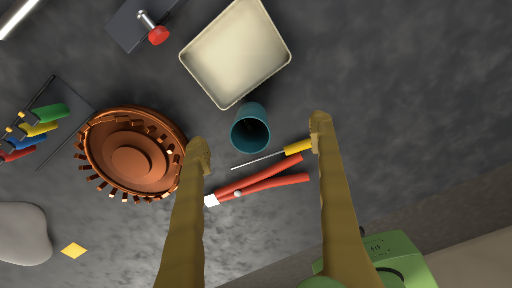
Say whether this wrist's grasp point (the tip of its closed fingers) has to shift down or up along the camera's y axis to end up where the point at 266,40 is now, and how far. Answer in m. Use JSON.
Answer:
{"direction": "up", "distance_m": 0.180}

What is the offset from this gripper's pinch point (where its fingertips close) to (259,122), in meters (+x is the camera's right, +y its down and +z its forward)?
(0.006, -0.038, 0.218)

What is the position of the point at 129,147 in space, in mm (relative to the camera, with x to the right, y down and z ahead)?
(-262, 7, 372)

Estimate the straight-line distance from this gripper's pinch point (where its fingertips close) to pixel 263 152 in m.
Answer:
0.263

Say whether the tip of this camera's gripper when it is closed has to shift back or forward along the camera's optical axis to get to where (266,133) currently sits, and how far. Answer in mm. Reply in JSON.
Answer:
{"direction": "forward", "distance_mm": 158}

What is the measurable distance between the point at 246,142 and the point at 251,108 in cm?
6.4

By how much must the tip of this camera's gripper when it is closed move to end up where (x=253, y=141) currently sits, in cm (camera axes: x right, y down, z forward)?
(-0.6, 0.4, 17.4)

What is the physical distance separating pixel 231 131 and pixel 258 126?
111 mm

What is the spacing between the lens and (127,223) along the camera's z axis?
544 mm

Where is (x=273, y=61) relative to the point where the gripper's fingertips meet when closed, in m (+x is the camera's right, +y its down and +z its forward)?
(0.032, -0.149, 0.170)

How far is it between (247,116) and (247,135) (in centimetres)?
9.3

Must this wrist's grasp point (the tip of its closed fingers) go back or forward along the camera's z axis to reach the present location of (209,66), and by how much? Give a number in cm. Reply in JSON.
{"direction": "forward", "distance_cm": 17.4}

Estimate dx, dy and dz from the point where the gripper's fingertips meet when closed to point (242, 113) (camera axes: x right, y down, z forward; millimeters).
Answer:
(-24, -43, 130)

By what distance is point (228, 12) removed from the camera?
307mm

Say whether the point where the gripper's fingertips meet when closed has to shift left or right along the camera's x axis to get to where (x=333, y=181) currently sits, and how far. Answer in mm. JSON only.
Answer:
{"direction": "right", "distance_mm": 34}

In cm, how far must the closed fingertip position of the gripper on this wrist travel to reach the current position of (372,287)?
13.8

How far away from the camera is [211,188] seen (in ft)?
1.585

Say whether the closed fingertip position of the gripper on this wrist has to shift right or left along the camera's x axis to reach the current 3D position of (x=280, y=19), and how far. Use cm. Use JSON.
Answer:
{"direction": "right", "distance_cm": 4.2}

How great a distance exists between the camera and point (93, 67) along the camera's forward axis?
13.91 inches

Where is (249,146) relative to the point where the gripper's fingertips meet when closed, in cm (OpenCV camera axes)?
(-1.3, 1.3, 15.6)
